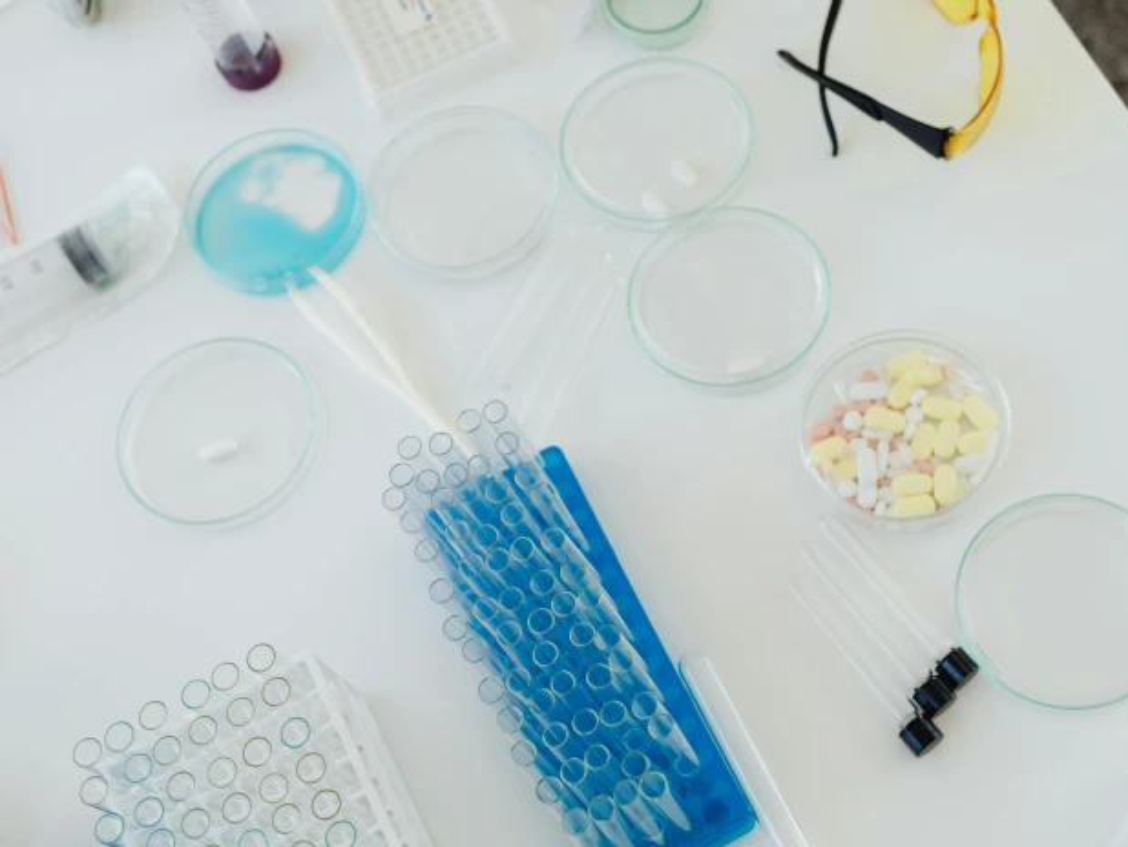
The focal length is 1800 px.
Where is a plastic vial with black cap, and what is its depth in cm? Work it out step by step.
Position in the image: (871, 658)
Opposite edges: (800, 554), (939, 742)
Size in pixels = √((939 − 800)² + (742 − 554)²) = 234 px
Real size ≈ 10.0 cm
Distance = focal length × real size / size in pixels = 1800 × 10.0 / 234 = 76.9 cm
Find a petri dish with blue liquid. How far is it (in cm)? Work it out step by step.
Position in the image: (276, 210)
Opposite edges: (190, 243), (356, 177)
Size in pixels = √((356 − 190)² + (243 − 177)²) = 179 px
Real size ≈ 8.8 cm
Distance = focal length × real size / size in pixels = 1800 × 8.8 / 179 = 88.5 cm
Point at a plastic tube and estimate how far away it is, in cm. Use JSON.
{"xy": [771, 804], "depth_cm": 75.5}
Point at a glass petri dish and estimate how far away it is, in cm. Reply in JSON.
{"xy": [1070, 601], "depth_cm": 78.0}
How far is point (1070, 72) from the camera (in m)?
0.863
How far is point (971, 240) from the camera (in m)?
0.839
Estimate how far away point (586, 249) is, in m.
0.864
